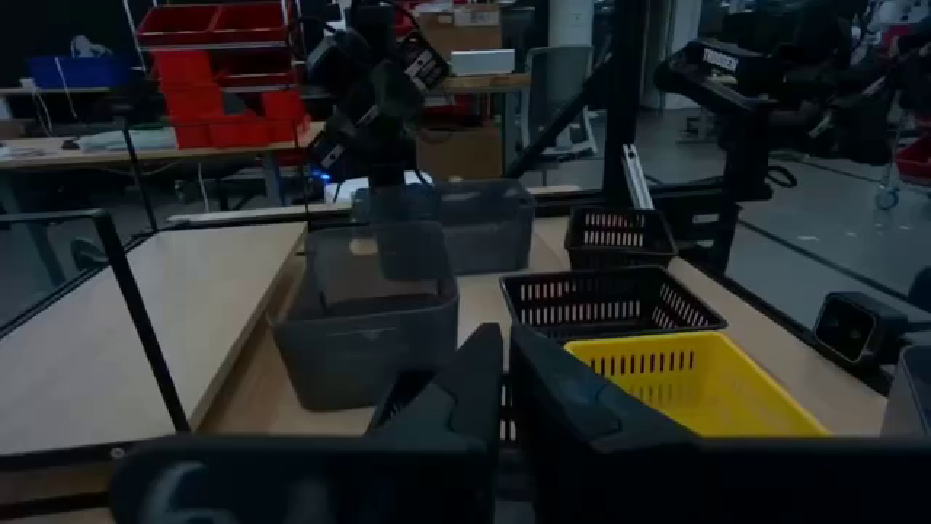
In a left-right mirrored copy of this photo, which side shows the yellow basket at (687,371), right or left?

Left.

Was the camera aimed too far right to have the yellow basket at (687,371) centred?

No.

